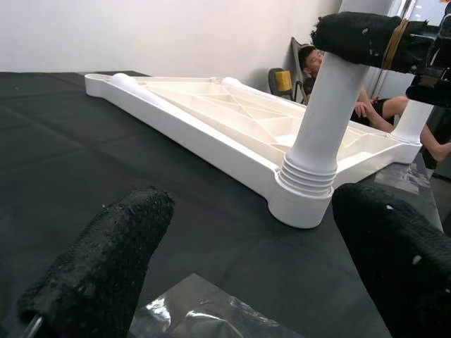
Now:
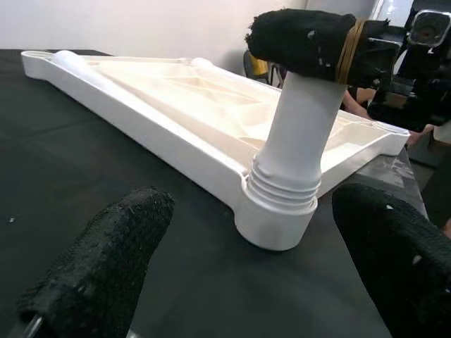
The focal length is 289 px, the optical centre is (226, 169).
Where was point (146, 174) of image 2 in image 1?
[193, 173]
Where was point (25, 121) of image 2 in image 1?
[93, 131]
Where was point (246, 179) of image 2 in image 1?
[278, 173]
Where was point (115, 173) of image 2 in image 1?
[168, 172]
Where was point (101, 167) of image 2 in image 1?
[156, 167]
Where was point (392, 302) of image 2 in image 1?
on the gripper
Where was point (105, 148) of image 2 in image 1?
[158, 152]
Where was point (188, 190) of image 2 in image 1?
[228, 185]
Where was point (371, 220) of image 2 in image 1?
on the gripper
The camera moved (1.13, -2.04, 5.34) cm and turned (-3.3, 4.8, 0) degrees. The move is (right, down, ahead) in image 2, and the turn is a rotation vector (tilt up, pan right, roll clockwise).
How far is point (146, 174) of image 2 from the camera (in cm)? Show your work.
Same point in image 1: (193, 173)
Lens distortion: small
With the camera's turn undone = (193, 173) rotated by (3.3, -4.8, 0) degrees = (168, 156)
Parallax in x = 168 - 146 = 22 px
Pixels from centre = 168 - 226 = -58 px
Depth = (focal length * move right - pixels from centre * move ahead) / parallax = (289 * 1.13 - (-58) * 5.34) / 22 = (326.57 - (-309.72)) / 22 = 636.29 / 22 = 28.9 cm
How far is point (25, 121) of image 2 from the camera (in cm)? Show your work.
Same point in image 1: (93, 131)
Lens distortion: small
With the camera's turn undone = (93, 131) rotated by (3.3, -4.8, 0) degrees = (61, 112)
Parallax in x = 61 - 25 = 36 px
Pixels from centre = 61 - 226 = -165 px
Depth = (focal length * move right - pixels from centre * move ahead) / parallax = (289 * 1.13 - (-165) * 5.34) / 36 = (326.57 - (-881.1)) / 36 = 1207.67 / 36 = 33.5 cm
